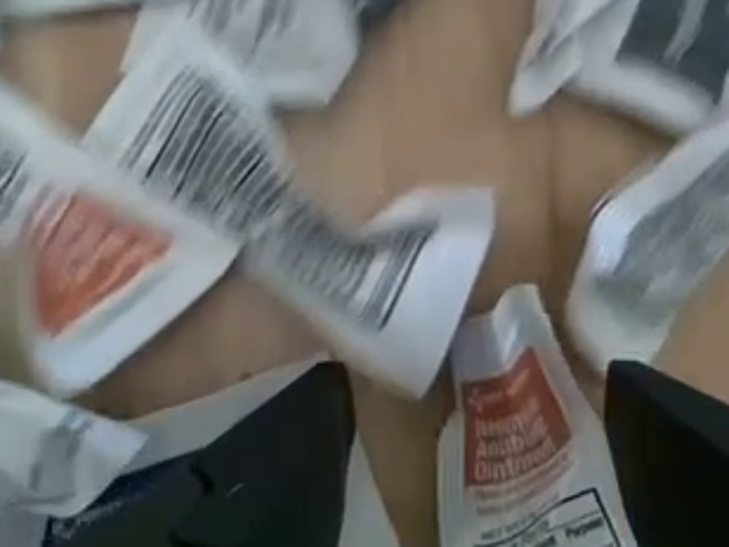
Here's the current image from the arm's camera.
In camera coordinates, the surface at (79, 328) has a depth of 9.8 cm.
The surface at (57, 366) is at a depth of 9.7 cm.
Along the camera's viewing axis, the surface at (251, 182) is 10.0 cm out.
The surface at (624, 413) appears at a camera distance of 9.7 cm.
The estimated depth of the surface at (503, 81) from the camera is 10.7 cm.
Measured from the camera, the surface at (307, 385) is 9.8 cm away.
